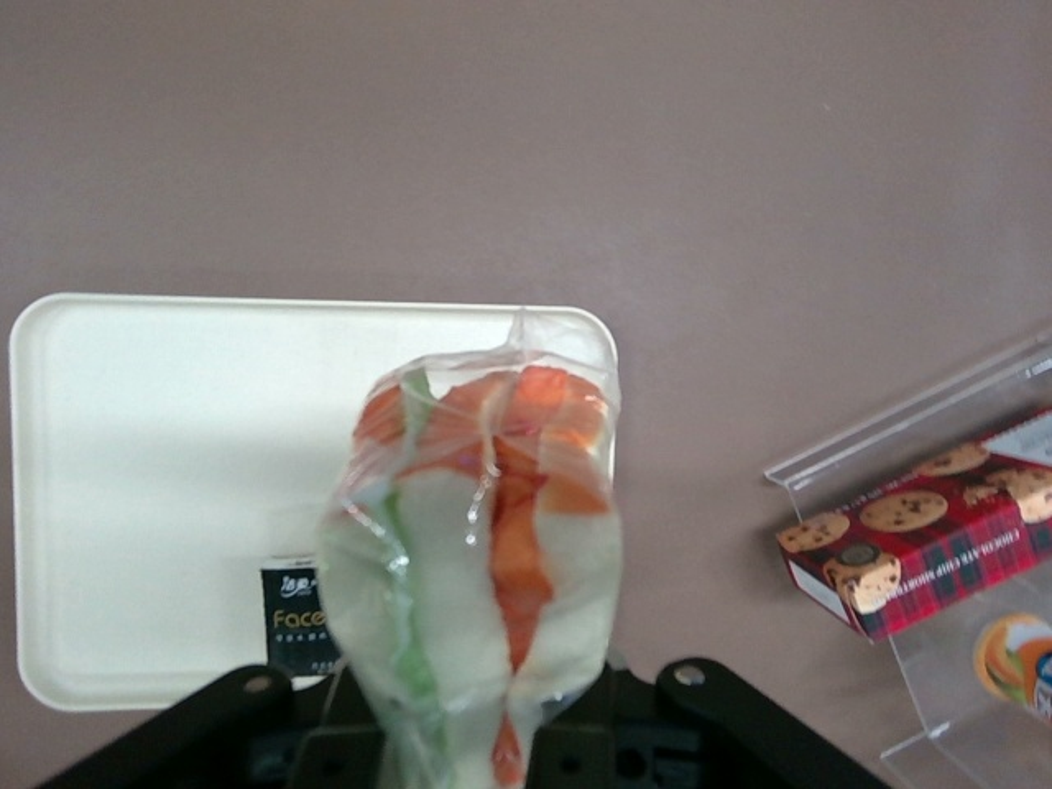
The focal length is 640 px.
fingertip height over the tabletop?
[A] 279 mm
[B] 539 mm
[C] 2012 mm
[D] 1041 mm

A

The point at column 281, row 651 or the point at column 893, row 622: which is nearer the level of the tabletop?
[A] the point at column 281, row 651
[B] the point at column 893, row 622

A

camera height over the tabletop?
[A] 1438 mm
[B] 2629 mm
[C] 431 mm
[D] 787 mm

C

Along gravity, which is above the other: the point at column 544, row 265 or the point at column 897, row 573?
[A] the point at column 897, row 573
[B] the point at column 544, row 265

A

